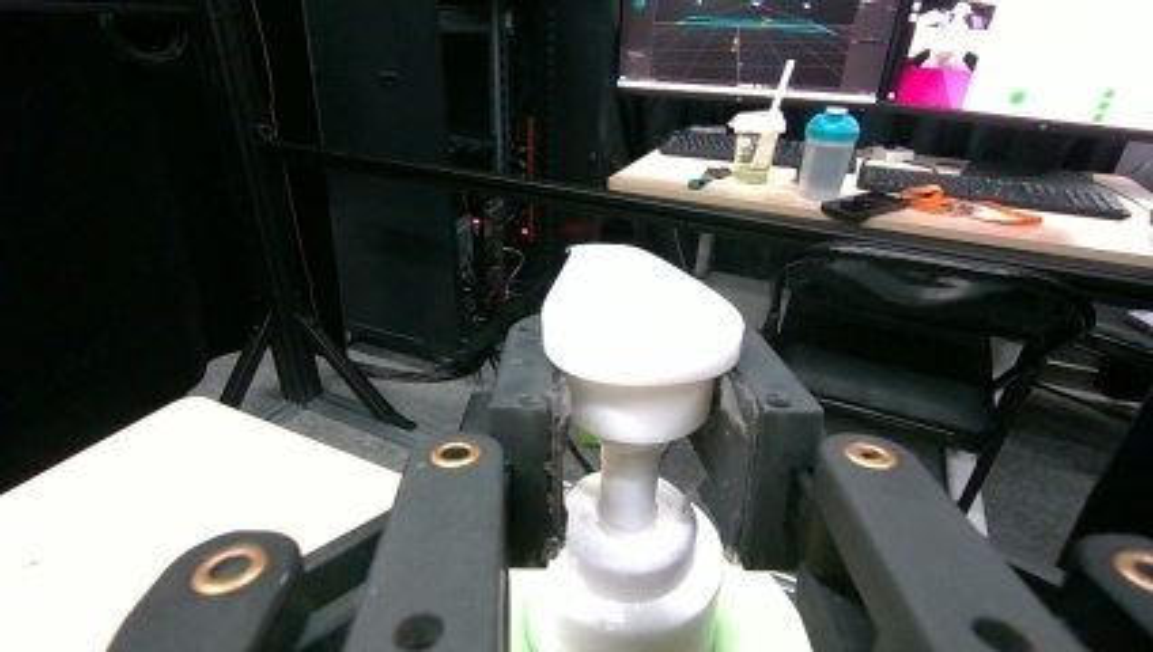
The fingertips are 36.1 centimetres off the table.
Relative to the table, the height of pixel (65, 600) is 0.0 centimetres.
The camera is 42.1 centimetres above the table.
